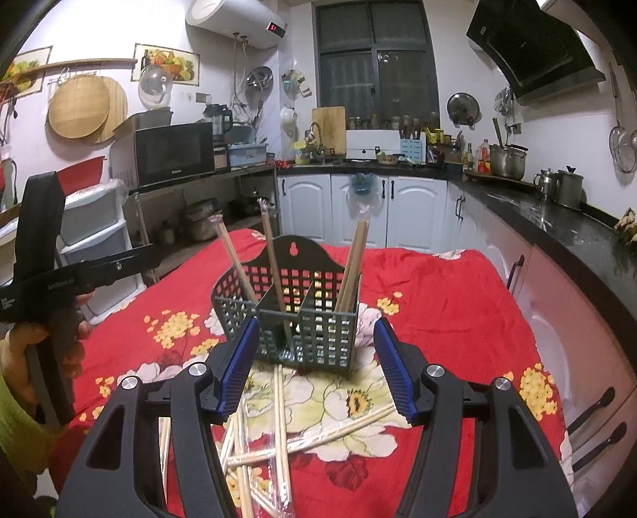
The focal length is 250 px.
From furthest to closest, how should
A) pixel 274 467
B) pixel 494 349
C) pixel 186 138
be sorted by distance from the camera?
pixel 186 138
pixel 494 349
pixel 274 467

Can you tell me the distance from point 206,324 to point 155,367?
12.6cm

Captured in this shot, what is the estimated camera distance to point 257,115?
184.9cm

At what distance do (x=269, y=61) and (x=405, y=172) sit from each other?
5.182 ft

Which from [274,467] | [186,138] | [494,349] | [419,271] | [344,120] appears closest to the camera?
[274,467]

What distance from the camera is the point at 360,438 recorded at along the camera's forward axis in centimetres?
20.4

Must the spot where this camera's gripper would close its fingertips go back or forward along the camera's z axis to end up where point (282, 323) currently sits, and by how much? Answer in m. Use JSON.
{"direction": "forward", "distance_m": 0.150}

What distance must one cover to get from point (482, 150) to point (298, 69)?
1813 mm

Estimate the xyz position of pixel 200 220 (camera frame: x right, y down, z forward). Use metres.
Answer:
(-0.615, -0.217, 1.182)

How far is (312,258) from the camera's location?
30.8cm

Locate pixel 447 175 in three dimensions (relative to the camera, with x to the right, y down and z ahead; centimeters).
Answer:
(88.3, -58.1, 141.4)

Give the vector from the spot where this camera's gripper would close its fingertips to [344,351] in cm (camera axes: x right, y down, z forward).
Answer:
(3.2, 6.8, 14.3)

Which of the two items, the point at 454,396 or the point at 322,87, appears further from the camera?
the point at 322,87

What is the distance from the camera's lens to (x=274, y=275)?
0.31 metres

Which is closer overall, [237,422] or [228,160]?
[237,422]

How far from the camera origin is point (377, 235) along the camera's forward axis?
1739mm

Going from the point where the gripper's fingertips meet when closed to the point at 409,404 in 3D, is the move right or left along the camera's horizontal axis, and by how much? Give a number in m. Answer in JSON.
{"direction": "right", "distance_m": 0.030}

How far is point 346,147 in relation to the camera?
2052 mm

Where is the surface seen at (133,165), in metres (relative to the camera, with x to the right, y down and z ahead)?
(-0.789, -0.415, 0.774)

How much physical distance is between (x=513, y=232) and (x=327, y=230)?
1475 millimetres

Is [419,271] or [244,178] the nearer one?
[419,271]

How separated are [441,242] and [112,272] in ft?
5.81

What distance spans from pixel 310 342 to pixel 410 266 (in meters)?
0.33

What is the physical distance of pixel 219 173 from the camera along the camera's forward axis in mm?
1235

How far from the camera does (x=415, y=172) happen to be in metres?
1.45

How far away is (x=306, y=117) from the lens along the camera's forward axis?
2039 mm

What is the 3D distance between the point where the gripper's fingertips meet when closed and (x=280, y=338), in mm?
195
